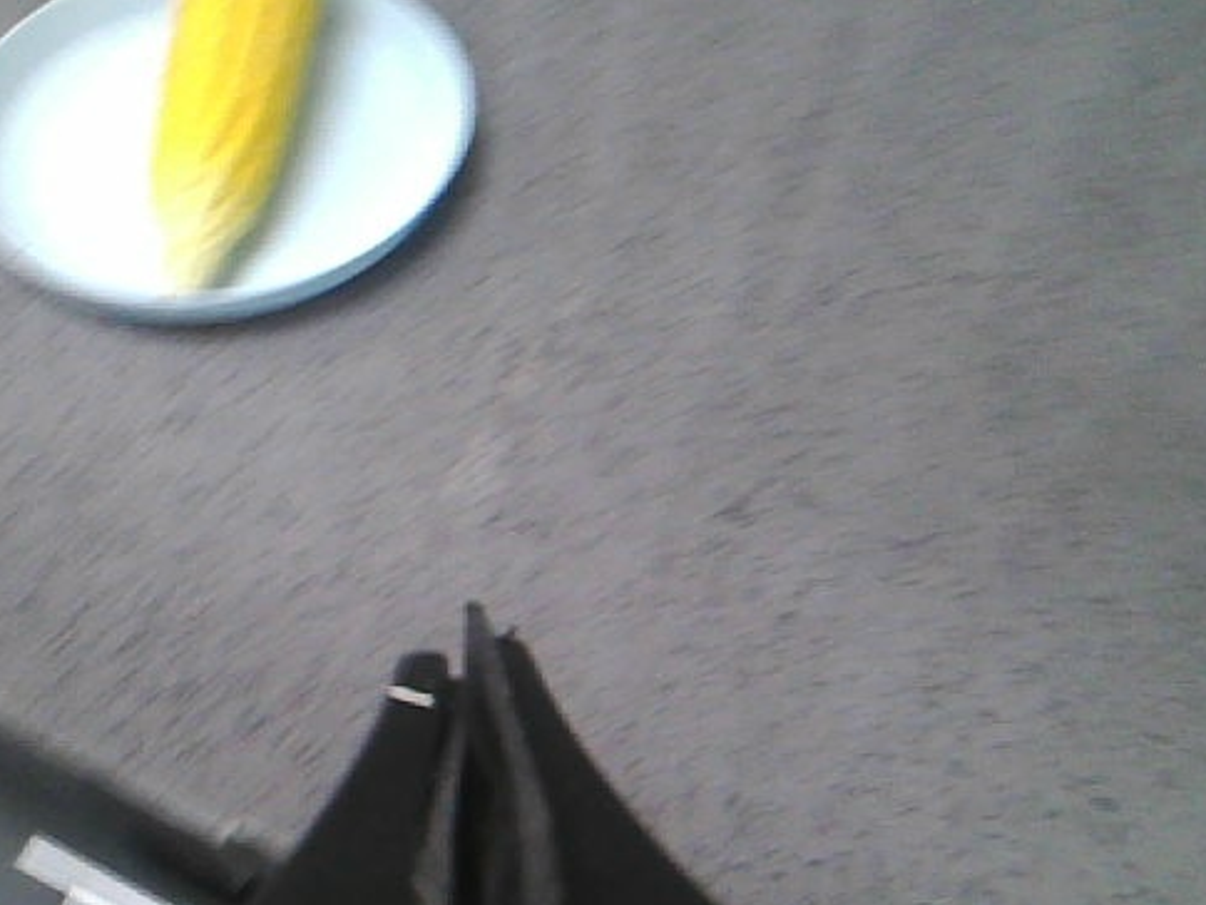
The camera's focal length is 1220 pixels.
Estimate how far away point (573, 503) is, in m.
0.367
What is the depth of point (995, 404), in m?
0.393
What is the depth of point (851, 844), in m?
0.309
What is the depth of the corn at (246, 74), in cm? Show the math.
True span ≈ 4.9 cm
Edges: (167, 61), (304, 84)
Span in pixels = √((304 - 167)² + (84 - 61)²) = 139 px
Depth = focal length · true span / span in pixels = 1220 · 4.9 / 139 = 43.0 cm
